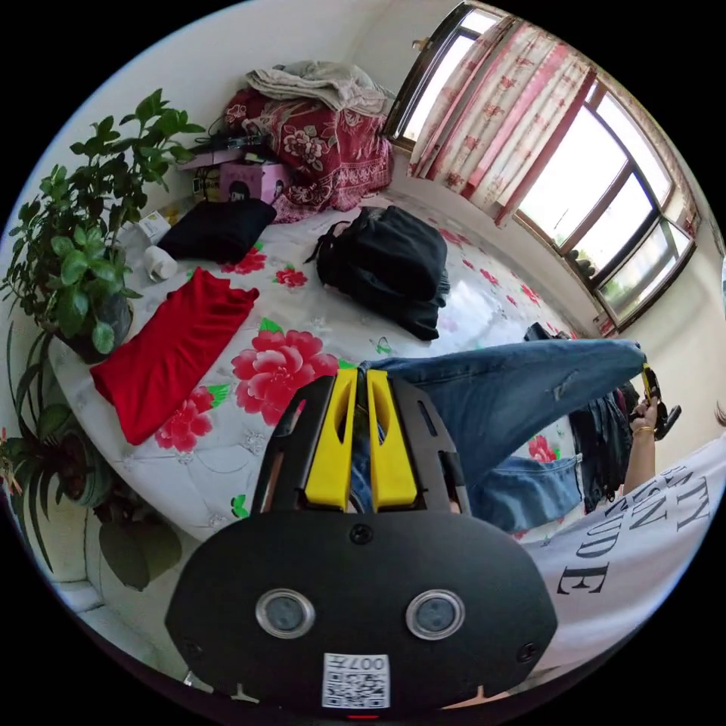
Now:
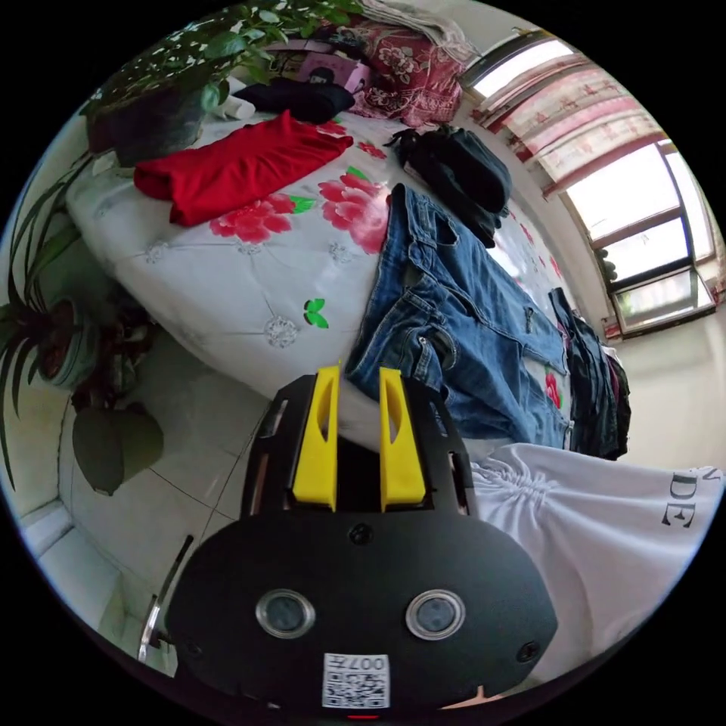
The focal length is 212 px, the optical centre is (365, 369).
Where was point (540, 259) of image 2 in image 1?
[509, 299]
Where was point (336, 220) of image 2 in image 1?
[249, 403]
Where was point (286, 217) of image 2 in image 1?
[207, 415]
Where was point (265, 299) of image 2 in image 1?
[205, 502]
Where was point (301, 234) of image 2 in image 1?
[220, 432]
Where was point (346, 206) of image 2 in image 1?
[257, 380]
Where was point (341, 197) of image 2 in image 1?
[253, 371]
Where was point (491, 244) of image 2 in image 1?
[435, 335]
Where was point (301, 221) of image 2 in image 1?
[219, 416]
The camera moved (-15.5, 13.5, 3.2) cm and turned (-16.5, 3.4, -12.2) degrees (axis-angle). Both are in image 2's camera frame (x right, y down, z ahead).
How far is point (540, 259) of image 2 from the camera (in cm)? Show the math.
Same point in image 1: (509, 299)
Lens distortion: too large to triangulate
Depth by eye: about 80.8 cm
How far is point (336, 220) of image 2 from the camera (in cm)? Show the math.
Same point in image 1: (249, 403)
Lens distortion: too large to triangulate
Depth by eye: about 25.2 cm
